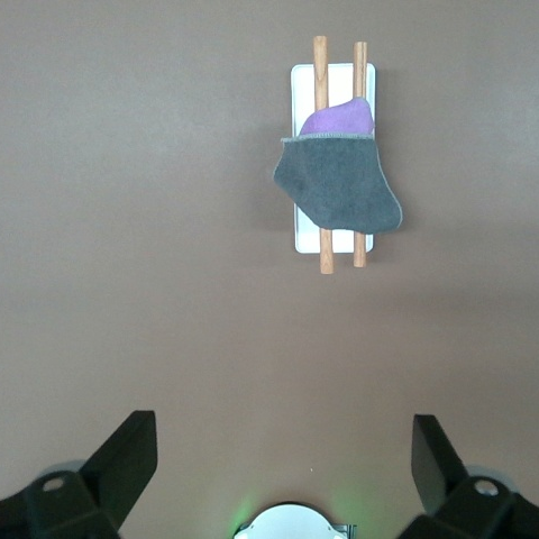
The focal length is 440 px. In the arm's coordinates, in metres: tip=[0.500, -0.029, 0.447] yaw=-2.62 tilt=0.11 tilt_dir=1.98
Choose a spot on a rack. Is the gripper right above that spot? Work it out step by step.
Rack: at (326, 259)
Where the gripper would land: (310, 254)
Gap right in the picture ≈ 0.020 m
Gap up in the picture ≈ 0.014 m
Picture right, in the arm's axes = (cos(yaw), sin(yaw)) = (cos(-2.62), sin(-2.62)) = (-0.867, -0.498)
Picture up, in the arm's axes = (-sin(yaw), cos(yaw)) = (0.498, -0.867)
Move = gap right × picture right + gap up × picture up = 0.020 × (-0.867, -0.498) + 0.014 × (0.498, -0.867) = (-0.010, -0.022) m
New position = tip + move = (0.500, -0.029) + (-0.010, -0.022) = (0.490, -0.051) m
Length of the move = √((-0.010)² + (-0.022)²) = 0.024 m
Lined up (within 0.02 m)? 0.024 ≥ 0.02, so no
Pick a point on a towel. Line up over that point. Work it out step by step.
Towel: at (337, 179)
Where the gripper would land: (310, 254)
Gap right in the picture ≈ 0.033 m
Gap up in the picture ≈ 0.100 m
Picture right, in the arm's axes = (cos(yaw), sin(yaw)) = (cos(-2.62), sin(-2.62)) = (-0.867, -0.498)
Picture up, in the arm's axes = (-sin(yaw), cos(yaw)) = (0.498, -0.867)
Move = gap right × picture right + gap up × picture up = 0.033 × (-0.867, -0.498) + 0.100 × (0.498, -0.867) = (0.021, -0.103) m
New position = tip + move = (0.500, -0.029) + (0.021, -0.103) = (0.521, -0.132) m
Length of the move = √(0.021² + (-0.103)²) = 0.105 m
Lined up before the move (within 0.02 m)? 0.105 ≥ 0.02, so no
